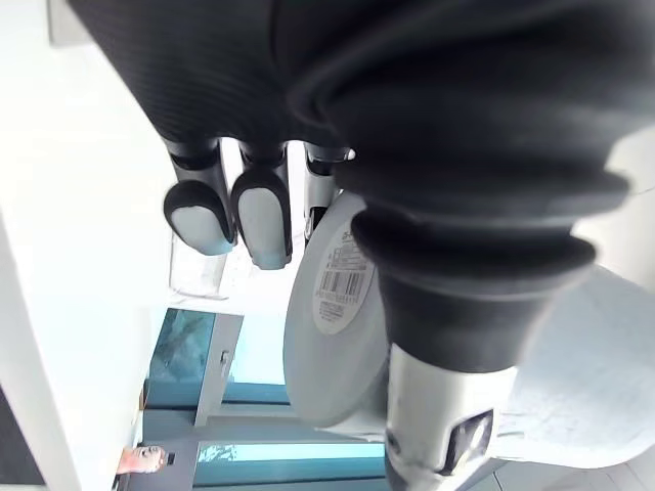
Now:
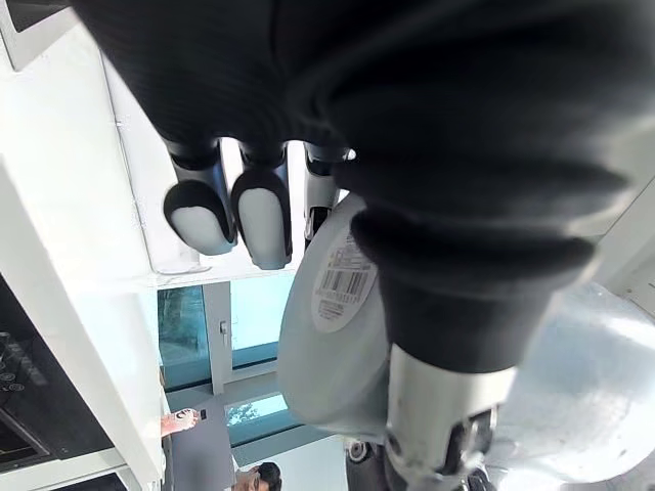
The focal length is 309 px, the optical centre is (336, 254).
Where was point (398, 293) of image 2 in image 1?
on the gripper
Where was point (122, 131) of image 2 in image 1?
hidden
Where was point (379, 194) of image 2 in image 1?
on the gripper
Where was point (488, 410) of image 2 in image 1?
on the gripper
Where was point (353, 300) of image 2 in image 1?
moved
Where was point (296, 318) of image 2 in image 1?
moved
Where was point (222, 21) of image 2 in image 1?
on the gripper
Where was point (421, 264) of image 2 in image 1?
on the gripper
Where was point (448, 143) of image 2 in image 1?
on the gripper
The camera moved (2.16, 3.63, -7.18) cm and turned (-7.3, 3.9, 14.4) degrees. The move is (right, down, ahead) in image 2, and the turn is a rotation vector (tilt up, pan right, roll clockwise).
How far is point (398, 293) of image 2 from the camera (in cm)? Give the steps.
Same point in image 1: it moves with the camera, so can't triangulate
Depth ~ 6.3 cm
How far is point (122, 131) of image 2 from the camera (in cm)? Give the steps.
Same point in image 1: hidden, so can't triangulate
Depth ~ 66.4 cm
